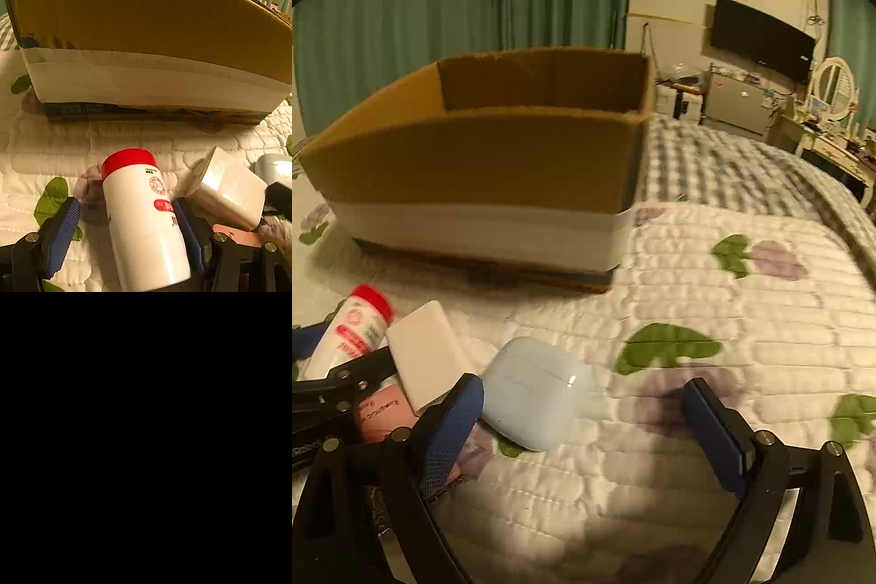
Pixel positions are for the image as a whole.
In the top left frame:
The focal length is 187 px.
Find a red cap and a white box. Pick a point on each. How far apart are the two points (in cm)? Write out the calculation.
Red cap: pixel (129, 161), depth ≈ 9.7 cm
White box: pixel (226, 188), depth ≈ 10.1 cm
Gap in the image plane ≈ 6.2 cm
Depth gap = 10.1 − 9.7 = 0.4 cm
Total distance = √(gap in the image plane² + depth gap²) = √(6.2² + 0.4²) = 6.2 cm
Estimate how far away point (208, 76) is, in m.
0.094
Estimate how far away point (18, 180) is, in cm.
10.4
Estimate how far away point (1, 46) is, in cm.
17.5
